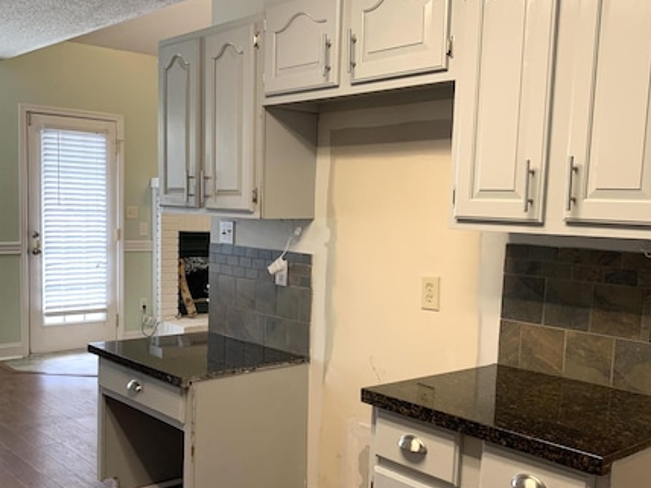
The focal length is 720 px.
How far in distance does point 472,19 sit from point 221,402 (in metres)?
1.63

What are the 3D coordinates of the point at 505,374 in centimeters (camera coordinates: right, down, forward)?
(56, 41, 222)

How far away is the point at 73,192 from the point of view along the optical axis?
6.36 metres

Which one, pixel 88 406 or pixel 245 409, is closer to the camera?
pixel 245 409

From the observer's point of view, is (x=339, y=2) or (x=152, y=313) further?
(x=152, y=313)

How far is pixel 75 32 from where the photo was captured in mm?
4738

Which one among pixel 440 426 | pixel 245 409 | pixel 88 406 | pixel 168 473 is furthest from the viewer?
pixel 88 406

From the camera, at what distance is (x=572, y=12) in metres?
1.84

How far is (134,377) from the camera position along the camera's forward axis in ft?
9.59

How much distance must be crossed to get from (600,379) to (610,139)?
2.42 feet

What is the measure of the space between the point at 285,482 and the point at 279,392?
1.31ft

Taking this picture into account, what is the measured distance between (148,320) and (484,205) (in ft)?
17.3

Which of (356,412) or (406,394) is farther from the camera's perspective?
(356,412)

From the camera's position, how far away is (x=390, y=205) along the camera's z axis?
2736 mm

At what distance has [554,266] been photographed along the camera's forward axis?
2.22 m

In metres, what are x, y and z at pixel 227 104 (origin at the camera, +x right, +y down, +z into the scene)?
(-0.40, -0.56, 2.92)

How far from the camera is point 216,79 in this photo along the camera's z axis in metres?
2.97

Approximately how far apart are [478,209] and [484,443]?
2.16 feet

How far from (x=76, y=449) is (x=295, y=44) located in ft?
8.69

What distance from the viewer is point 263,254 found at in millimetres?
3267

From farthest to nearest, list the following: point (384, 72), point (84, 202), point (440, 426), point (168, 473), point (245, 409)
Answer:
1. point (84, 202)
2. point (168, 473)
3. point (245, 409)
4. point (384, 72)
5. point (440, 426)

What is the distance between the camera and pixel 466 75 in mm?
2076

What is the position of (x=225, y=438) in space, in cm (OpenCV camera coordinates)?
(-39, 76, 277)
